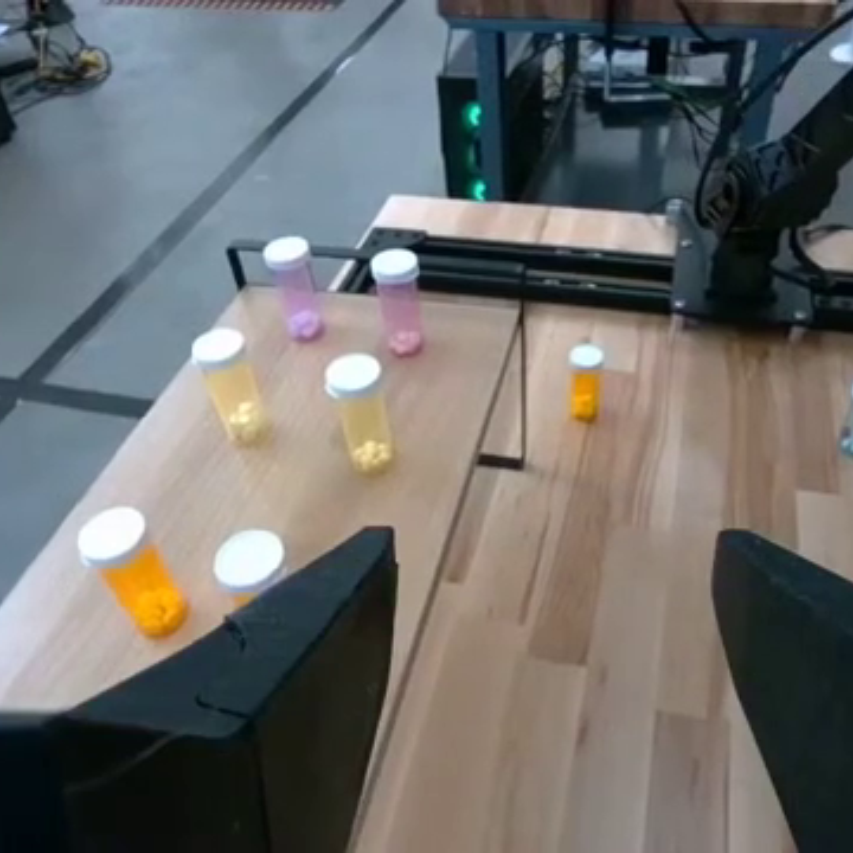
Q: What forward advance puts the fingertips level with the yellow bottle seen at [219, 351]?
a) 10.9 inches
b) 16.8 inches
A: a
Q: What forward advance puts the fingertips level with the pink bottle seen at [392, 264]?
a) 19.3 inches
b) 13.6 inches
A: b
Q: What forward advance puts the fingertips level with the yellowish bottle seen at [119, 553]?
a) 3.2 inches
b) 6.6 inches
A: b
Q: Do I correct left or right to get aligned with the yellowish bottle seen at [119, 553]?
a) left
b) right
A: a
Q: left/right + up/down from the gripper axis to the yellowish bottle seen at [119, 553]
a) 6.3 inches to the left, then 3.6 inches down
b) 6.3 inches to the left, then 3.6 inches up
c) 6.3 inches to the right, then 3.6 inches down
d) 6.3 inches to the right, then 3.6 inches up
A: a
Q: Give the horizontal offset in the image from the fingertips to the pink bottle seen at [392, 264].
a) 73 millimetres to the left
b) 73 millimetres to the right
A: a
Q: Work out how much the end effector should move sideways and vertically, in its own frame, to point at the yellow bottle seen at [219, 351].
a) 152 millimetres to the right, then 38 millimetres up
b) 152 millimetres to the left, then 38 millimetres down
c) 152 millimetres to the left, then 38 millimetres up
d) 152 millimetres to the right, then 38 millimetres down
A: b
